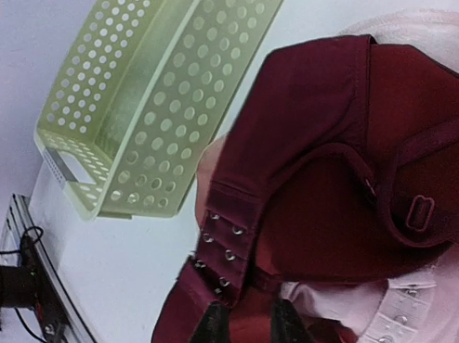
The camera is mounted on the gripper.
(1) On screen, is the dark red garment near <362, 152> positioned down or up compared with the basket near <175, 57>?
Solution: down
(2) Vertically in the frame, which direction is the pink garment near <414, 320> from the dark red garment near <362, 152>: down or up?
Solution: down
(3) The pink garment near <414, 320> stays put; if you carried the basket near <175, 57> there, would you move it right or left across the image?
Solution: right
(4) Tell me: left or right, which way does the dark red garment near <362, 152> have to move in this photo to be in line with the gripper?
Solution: left
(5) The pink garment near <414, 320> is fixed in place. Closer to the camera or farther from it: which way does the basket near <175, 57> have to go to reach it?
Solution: closer
